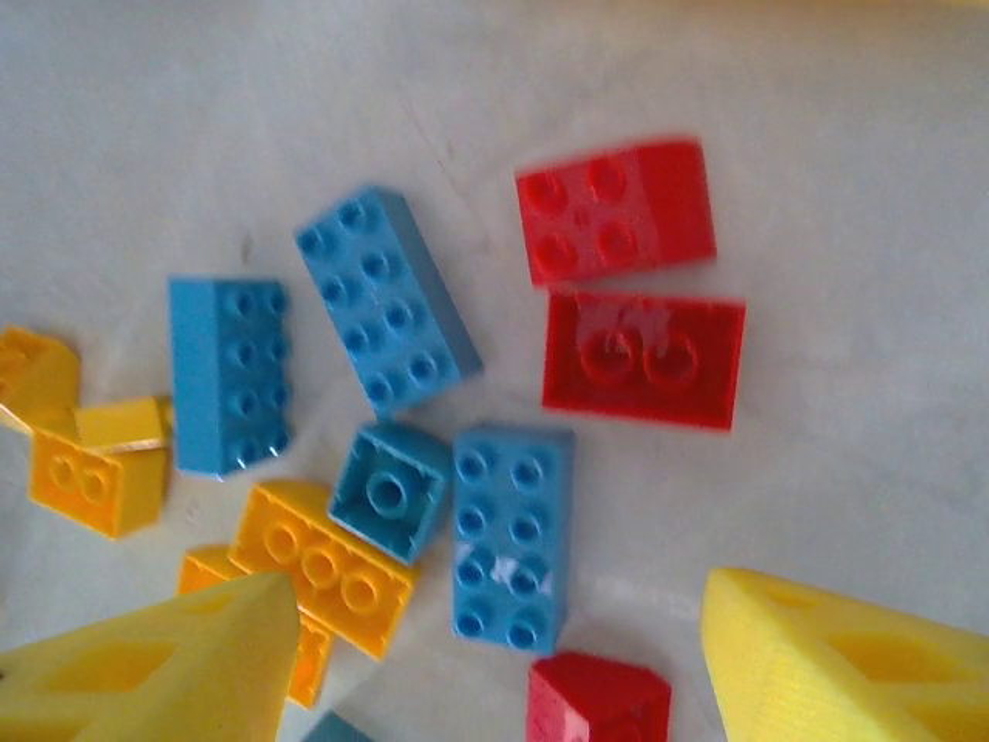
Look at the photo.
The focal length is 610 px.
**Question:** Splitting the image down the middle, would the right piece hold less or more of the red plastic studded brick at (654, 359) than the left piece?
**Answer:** more

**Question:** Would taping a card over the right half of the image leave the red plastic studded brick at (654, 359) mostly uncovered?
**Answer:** no

